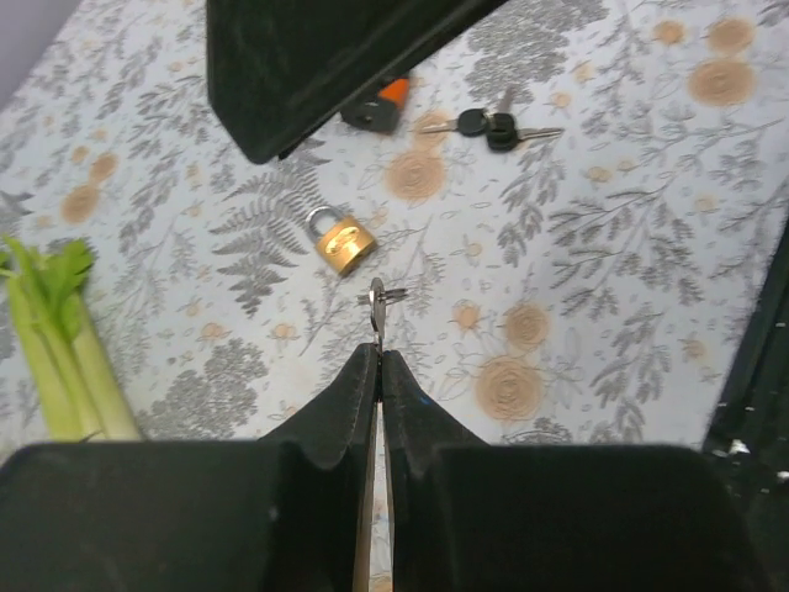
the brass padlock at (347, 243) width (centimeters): 3.5
